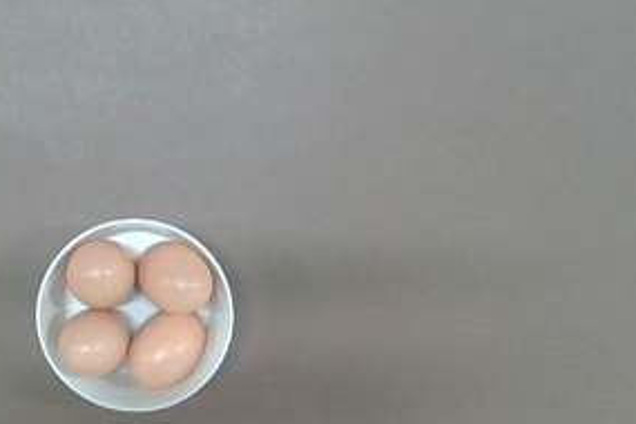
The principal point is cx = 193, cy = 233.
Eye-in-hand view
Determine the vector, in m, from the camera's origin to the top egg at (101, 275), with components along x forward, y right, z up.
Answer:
(0.514, -0.054, -0.025)
